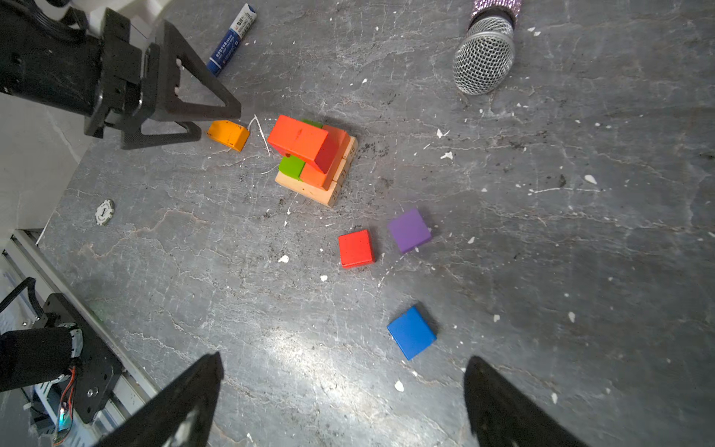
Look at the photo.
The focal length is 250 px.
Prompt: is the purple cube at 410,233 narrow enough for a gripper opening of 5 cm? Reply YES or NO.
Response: YES

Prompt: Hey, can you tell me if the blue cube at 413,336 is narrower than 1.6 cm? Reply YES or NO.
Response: NO

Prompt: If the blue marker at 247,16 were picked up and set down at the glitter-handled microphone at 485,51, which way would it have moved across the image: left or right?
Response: right

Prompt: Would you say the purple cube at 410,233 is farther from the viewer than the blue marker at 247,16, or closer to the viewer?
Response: closer

